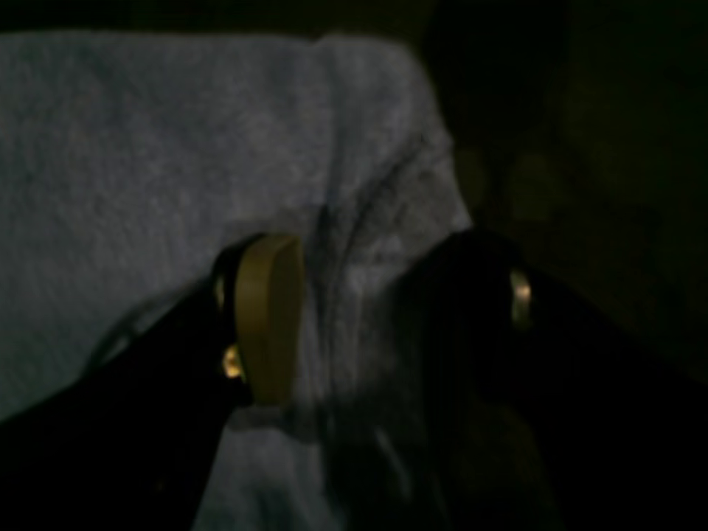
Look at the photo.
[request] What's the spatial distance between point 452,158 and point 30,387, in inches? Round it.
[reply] 6 inches
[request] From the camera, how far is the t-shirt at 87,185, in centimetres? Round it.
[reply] 12 centimetres
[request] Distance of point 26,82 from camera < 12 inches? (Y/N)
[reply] Y
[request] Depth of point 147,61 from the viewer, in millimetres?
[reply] 121 millimetres
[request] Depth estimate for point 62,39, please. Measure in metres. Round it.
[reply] 0.12 metres
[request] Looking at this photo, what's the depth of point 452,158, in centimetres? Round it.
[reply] 12 centimetres
